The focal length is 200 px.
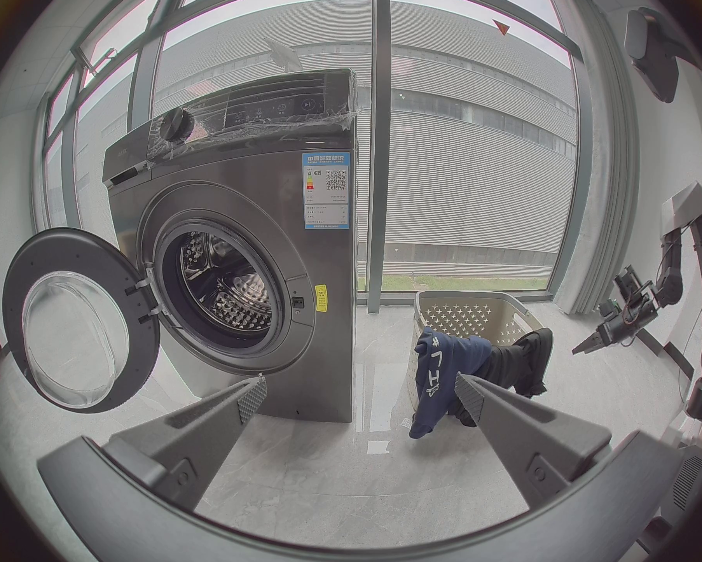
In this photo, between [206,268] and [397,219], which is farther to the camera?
[397,219]

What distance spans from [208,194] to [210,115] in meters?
0.128

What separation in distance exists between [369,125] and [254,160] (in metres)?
0.769

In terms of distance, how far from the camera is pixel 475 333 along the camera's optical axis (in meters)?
0.691

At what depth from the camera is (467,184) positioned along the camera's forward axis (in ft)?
3.133

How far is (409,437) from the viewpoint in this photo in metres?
0.518

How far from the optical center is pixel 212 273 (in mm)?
621

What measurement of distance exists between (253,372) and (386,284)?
0.918 m

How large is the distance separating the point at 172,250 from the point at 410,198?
3.381 feet

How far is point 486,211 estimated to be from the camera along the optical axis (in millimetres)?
1015

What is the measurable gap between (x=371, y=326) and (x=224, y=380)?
0.713 metres

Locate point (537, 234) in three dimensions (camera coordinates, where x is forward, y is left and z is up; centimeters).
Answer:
(106.0, -129.3, 31.8)

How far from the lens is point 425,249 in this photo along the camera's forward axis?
1.132 m

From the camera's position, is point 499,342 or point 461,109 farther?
point 461,109

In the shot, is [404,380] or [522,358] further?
[404,380]

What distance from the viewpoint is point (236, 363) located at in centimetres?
45.7

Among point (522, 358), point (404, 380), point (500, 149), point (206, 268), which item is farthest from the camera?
point (500, 149)

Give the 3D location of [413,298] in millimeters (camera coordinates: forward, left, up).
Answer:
(1170, -371, -105)

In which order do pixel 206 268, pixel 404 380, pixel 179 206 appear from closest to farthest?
pixel 179 206 → pixel 206 268 → pixel 404 380

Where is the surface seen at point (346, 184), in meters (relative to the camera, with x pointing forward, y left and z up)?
(0.266, 0.007, 0.136)

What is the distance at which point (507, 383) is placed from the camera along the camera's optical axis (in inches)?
16.38

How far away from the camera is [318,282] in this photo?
33.6 cm

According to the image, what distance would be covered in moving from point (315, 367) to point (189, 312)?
1.175 feet
